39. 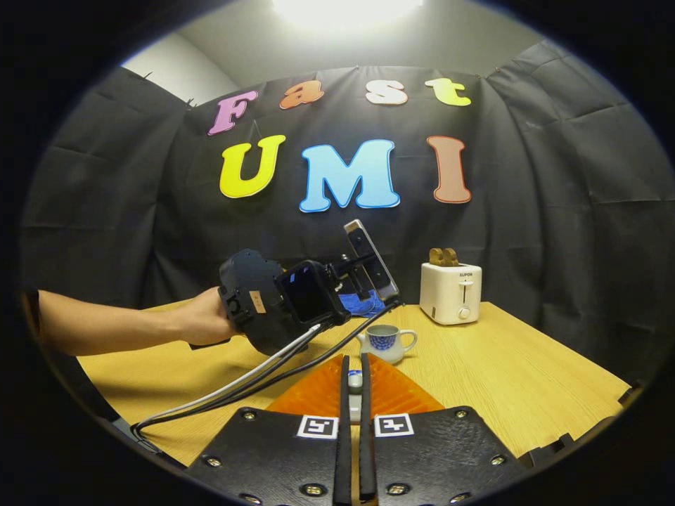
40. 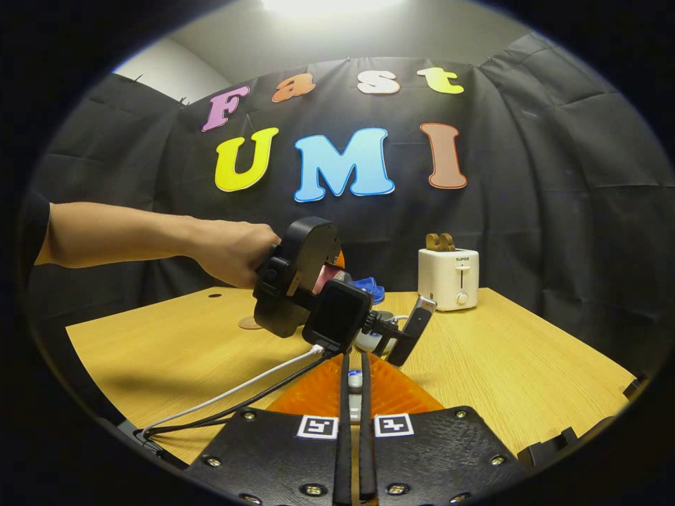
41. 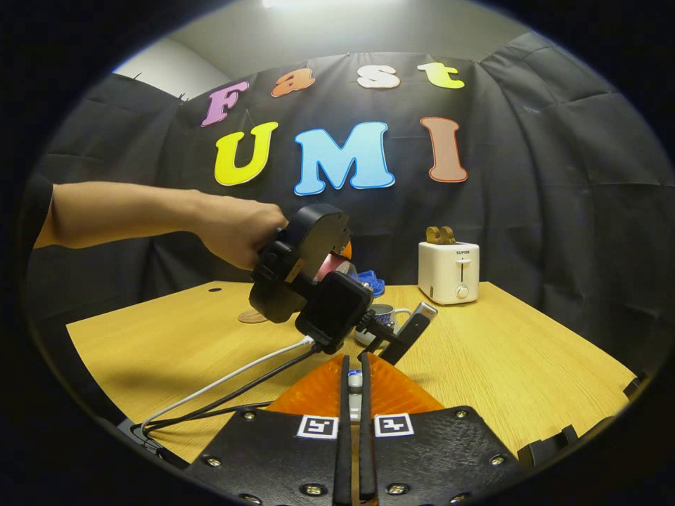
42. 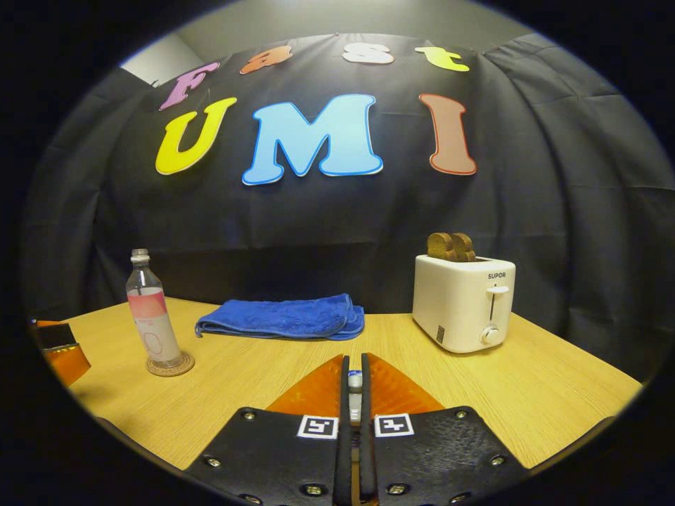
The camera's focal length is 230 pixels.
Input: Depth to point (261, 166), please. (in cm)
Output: I'd say 51.5 cm.
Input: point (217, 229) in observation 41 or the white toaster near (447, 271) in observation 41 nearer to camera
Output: Closer: point (217, 229) in observation 41
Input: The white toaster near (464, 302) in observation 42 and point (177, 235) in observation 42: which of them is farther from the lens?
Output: Looks like point (177, 235) in observation 42.
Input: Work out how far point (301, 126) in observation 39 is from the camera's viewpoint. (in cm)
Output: Roughly 82.0 cm.
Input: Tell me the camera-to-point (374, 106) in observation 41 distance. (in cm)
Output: That's 71.3 cm.
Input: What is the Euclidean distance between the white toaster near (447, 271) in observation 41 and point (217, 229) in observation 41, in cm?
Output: Roughly 48.8 cm.
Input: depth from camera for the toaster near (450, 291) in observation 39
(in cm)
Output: 48.6 cm, roughly.
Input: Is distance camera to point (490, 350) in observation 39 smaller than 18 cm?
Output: no
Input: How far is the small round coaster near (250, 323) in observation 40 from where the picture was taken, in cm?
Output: Close to 48.8 cm.
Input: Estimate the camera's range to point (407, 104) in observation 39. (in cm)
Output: Around 74.6 cm.
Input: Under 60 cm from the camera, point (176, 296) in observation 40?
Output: no
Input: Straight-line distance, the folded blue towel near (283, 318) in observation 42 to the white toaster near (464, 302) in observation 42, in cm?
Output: I'd say 34.3 cm.
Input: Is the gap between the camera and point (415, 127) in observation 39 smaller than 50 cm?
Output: no
